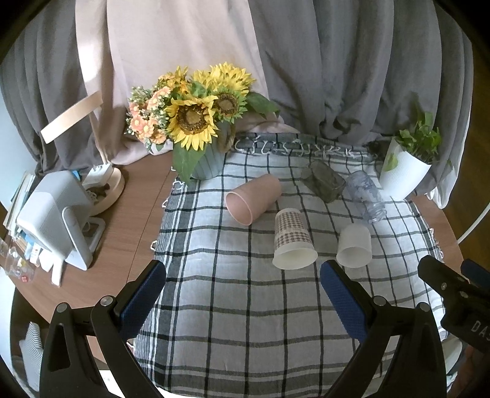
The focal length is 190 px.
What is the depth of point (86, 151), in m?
0.529
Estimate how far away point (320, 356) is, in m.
0.212
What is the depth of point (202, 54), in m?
0.352
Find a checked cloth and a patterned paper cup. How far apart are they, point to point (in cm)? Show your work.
Checked cloth: at (246, 305), depth ≈ 28.0 cm
Patterned paper cup: at (293, 239), depth ≈ 28.5 cm
Gap in the image plane ≈ 13.3 cm
Depth gap = 28.5 - 28.0 = 0.5 cm
Straight-line distance = √(gap in the image plane² + depth gap²) = √(13.3² + 0.5²) = 13.3 cm
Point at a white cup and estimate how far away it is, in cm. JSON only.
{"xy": [354, 245], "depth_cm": 27.4}
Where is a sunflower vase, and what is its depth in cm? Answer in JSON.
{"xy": [198, 122], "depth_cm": 28.6}
